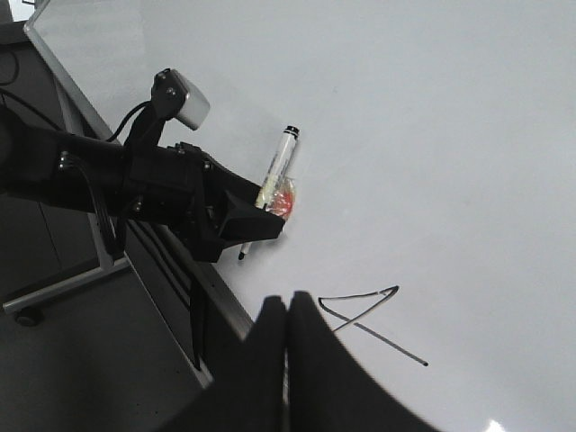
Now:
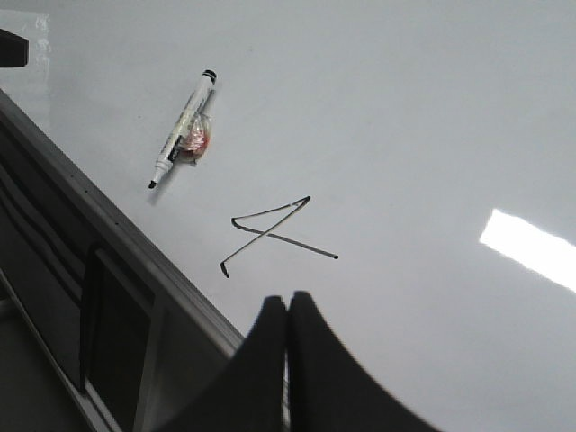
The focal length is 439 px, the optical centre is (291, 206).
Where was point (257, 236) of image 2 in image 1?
[344, 323]
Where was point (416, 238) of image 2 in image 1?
[517, 358]
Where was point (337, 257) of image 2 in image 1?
[426, 365]
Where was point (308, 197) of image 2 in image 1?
[396, 287]
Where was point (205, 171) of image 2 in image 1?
[290, 239]
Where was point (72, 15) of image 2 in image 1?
[157, 36]
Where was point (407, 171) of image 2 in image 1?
[510, 271]
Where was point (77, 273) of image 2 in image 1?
[185, 289]
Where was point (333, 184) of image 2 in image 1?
[424, 275]
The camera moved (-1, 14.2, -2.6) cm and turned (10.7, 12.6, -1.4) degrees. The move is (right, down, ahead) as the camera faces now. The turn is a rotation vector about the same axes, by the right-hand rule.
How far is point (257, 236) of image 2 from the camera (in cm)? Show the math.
Match in image 1: (344, 323)
Lens distortion: small
Without the rotation = (344, 323) rotated by (-10.7, -12.6, 1.4) degrees = (243, 417)
Shift in y = 417 - 236 = 181 px
Pixels from centre = 417 - 206 = 211 px
Depth = (focal length · move down - pixels from centre · move ahead) / shift = (439 · 14.2 - 211 · (-2.6)) / 181 = (6233.8 - (-548.6)) / 181 = 6782.4 / 181 = 37.5 cm
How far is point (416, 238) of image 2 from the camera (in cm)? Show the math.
Match in image 1: (517, 358)
Lens distortion: small
Without the rotation = (517, 358) rotated by (-10.7, -12.6, 1.4) degrees = (414, 444)
Shift in y = 444 - 238 = 206 px
Pixels from centre = 444 - 206 = 238 px
Depth = (focal length · move down - pixels from centre · move ahead) / shift = (439 · 14.2 - 238 · (-2.6)) / 206 = (6233.8 - (-618.8)) / 206 = 6852.6 / 206 = 33.3 cm
